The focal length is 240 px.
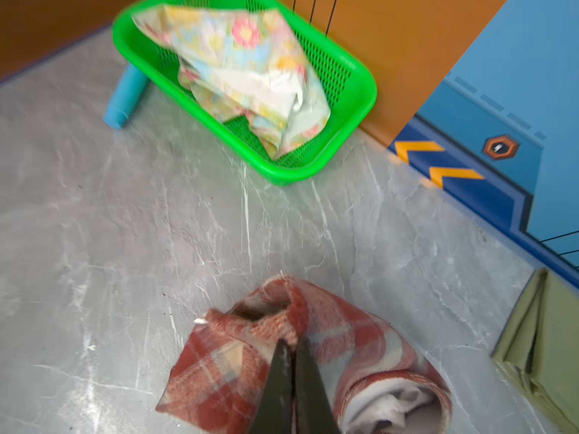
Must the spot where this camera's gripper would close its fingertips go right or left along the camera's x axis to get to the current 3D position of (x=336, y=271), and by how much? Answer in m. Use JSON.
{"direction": "right", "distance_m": 0.073}

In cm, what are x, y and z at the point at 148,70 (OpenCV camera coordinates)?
(-19.5, -19.1, 33.7)

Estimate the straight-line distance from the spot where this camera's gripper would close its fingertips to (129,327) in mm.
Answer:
314

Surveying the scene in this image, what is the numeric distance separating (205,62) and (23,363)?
0.455 metres

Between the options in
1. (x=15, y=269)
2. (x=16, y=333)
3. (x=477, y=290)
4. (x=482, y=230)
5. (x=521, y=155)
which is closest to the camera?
(x=16, y=333)

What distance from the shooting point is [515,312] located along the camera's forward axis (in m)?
0.404

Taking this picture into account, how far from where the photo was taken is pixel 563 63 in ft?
0.906

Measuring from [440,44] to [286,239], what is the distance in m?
0.344

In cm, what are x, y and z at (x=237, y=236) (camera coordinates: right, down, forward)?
(-7.9, 2.8, 37.8)

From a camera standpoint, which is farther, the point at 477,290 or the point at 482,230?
the point at 482,230

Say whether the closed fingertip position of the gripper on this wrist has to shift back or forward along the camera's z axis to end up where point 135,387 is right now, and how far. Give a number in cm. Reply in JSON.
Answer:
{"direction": "forward", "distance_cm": 20.4}

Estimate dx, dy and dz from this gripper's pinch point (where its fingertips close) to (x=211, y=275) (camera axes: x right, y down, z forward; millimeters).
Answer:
(-111, 30, 258)

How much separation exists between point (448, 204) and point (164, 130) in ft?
1.754

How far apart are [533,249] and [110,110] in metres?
0.790

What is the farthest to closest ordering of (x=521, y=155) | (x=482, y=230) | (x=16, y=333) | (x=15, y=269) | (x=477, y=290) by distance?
(x=482, y=230), (x=477, y=290), (x=521, y=155), (x=15, y=269), (x=16, y=333)

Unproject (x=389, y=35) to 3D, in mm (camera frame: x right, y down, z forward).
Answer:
(153, -260, 362)

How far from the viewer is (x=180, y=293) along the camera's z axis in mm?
341

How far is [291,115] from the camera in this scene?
0.425 metres

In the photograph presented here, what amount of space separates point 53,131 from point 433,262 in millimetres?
652

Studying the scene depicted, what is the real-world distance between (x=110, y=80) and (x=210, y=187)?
0.887ft

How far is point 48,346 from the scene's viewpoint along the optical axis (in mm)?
301

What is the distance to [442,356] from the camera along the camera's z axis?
36.6cm

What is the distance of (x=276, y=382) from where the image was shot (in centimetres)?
7.1

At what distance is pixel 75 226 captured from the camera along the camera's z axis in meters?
0.348

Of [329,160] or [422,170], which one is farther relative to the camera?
[422,170]

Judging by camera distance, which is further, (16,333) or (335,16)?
(335,16)

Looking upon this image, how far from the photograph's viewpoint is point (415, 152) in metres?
0.477
